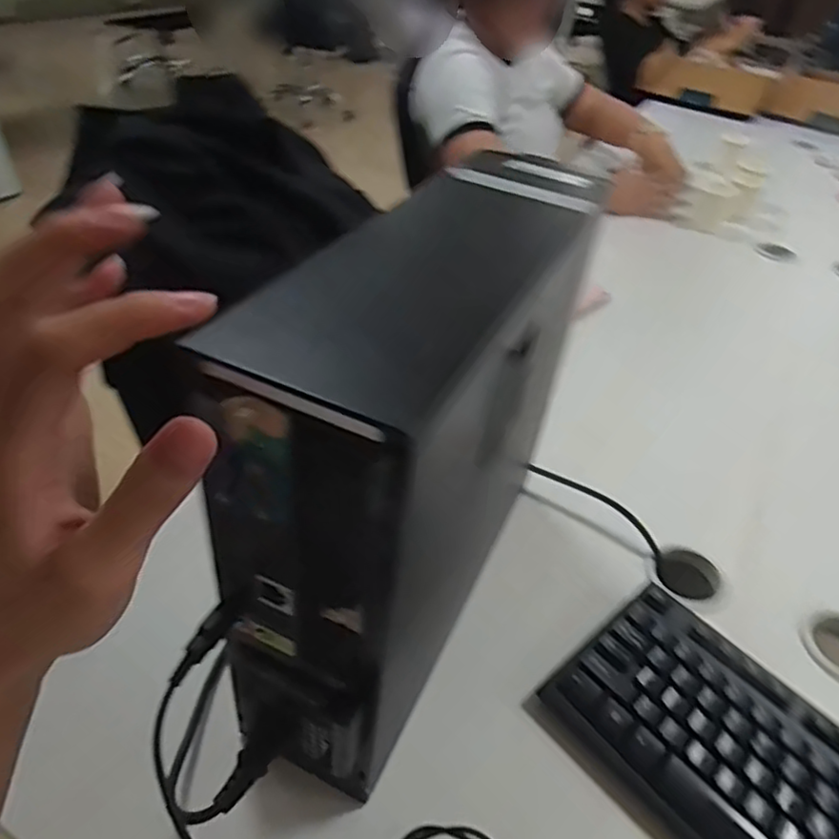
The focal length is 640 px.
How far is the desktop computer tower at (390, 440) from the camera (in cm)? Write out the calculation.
Endpoints: (536, 157), (245, 736)
Actual size: about 37.5 cm
Apparent size = sqrt((536 - 245)^2 + (736 - 157)^2) = 648 px
Distance from the camera = focal length * actual size / apparent size = 640 * 37.5 / 648 = 37.0 cm
